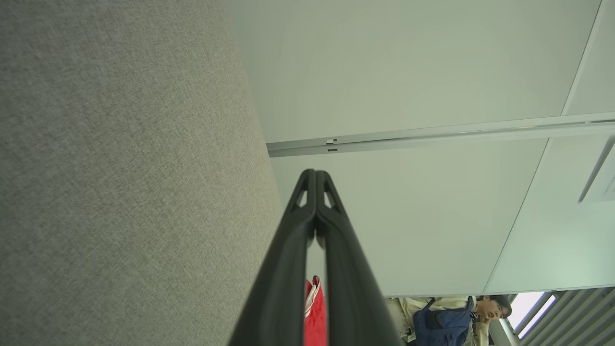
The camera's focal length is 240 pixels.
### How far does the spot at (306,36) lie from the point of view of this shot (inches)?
25.0 inches

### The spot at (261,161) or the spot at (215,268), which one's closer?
the spot at (215,268)

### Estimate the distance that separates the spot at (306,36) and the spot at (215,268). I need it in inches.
24.2 inches

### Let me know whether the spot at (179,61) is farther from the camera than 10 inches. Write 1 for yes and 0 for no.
0

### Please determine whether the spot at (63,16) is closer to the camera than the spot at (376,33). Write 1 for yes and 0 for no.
1

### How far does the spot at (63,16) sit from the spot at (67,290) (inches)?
5.7 inches

